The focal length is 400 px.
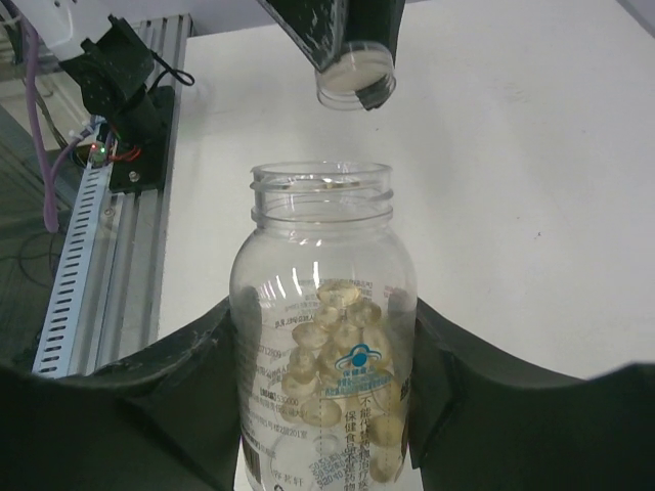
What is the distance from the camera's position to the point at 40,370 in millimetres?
394

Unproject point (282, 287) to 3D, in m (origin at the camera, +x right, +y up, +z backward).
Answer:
(-0.011, -0.009, -0.094)

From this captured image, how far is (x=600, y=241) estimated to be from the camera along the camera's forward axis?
0.41 meters

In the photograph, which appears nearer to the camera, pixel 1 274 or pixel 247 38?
pixel 247 38

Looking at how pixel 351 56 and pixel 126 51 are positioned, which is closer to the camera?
pixel 351 56

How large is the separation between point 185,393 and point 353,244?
0.152 ft

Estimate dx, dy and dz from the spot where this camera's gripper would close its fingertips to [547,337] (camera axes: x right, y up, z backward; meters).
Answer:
(0.203, -0.065, -0.217)

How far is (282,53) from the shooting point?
634mm

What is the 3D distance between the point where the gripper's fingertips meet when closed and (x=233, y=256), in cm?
31.0

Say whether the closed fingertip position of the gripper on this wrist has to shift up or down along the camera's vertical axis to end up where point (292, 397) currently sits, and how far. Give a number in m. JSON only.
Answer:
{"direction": "down", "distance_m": 0.018}

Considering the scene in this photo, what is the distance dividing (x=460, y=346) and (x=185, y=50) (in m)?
0.73

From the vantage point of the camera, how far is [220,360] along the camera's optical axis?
98mm

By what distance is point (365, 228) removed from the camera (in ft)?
0.30

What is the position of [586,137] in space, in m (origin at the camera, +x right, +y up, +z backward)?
(0.320, 0.137, -0.489)

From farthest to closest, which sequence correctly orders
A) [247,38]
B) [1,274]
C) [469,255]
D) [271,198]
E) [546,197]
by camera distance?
1. [1,274]
2. [247,38]
3. [546,197]
4. [469,255]
5. [271,198]

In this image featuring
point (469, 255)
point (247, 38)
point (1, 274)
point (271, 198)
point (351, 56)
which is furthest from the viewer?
point (1, 274)

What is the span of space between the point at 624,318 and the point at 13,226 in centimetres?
116.5

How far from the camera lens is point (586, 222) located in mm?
426

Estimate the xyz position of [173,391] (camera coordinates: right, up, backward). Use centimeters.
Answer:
(-2.7, -2.5, -6.8)

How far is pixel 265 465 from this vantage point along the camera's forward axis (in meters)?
0.10

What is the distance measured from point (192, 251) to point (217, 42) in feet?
1.36

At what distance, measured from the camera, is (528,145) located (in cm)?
49.0

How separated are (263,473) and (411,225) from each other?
1.195 feet

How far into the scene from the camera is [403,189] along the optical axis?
0.47 metres

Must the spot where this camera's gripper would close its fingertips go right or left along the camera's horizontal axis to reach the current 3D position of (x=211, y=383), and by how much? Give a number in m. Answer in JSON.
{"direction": "left", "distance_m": 0.026}

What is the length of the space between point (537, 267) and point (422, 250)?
11.7 centimetres
